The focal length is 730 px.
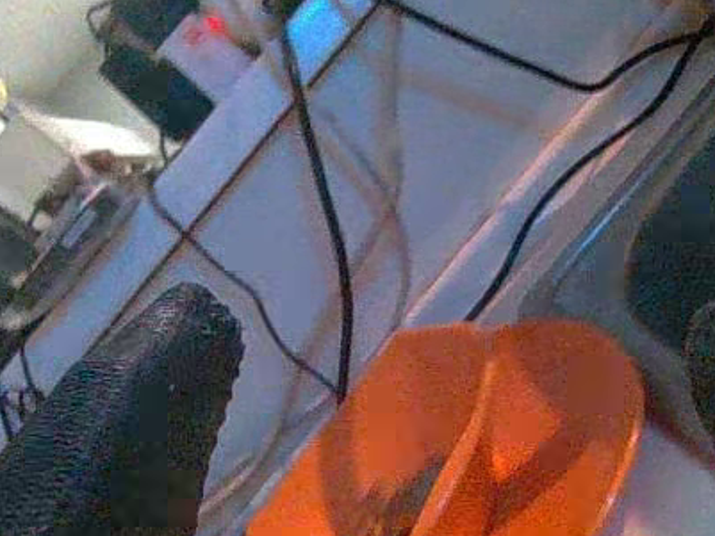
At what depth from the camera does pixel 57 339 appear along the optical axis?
0.503 m

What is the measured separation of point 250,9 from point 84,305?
23.2cm

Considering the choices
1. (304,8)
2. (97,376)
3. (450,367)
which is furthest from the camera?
(304,8)

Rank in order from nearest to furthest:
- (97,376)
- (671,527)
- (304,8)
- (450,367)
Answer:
(97,376) → (671,527) → (450,367) → (304,8)

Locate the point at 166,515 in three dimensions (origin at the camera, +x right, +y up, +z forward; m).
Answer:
(-0.021, -0.027, 0.079)

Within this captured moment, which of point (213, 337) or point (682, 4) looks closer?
point (213, 337)

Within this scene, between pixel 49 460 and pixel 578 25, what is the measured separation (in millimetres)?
520

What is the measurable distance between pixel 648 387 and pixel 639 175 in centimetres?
19.7

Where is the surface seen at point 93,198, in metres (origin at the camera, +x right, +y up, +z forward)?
(-0.162, 0.043, 0.454)

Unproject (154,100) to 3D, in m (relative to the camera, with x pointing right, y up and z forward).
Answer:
(-0.159, 0.132, 0.579)

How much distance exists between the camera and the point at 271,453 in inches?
20.99

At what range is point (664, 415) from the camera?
11.75 inches

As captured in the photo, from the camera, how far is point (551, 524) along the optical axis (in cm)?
30.4

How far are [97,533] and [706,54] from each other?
53.8 cm

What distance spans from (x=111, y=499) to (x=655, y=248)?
0.420 metres

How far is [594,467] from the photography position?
1.000ft

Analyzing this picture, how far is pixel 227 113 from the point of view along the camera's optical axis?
0.485 m

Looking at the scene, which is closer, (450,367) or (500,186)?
(450,367)

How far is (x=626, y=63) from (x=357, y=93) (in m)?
0.190

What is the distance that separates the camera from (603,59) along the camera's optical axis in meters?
0.520

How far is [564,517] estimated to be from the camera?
301 millimetres

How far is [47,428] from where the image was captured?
7.1cm

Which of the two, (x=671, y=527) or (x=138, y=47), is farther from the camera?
(x=138, y=47)
